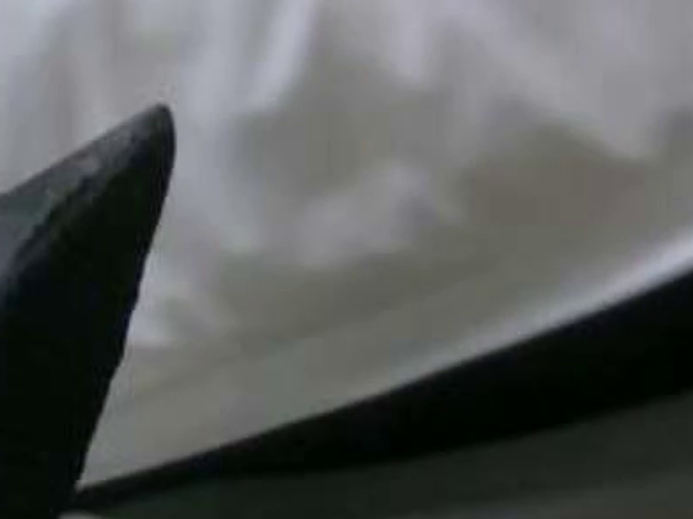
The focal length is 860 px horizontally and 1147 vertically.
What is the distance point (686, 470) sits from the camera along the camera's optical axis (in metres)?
0.514

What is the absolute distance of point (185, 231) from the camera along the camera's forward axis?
436 millimetres

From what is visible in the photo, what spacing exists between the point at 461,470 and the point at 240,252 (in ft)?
0.667

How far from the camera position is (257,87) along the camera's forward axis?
1.306 ft

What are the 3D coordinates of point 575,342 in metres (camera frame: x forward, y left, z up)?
(0.508, -0.138, -0.037)

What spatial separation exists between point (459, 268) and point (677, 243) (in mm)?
106

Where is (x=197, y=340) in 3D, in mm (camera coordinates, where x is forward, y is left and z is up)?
(480, 75, -30)

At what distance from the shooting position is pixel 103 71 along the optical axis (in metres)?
0.401

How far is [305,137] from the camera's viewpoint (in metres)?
0.405

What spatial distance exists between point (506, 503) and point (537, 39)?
0.262m

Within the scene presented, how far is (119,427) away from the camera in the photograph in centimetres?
52.6

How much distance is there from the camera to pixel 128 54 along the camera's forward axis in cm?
39.9

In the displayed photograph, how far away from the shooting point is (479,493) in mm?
553

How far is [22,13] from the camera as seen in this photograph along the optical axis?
394mm

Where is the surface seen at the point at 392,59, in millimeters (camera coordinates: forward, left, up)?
(381, -22, 67)

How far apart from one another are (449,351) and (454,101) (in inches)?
4.58
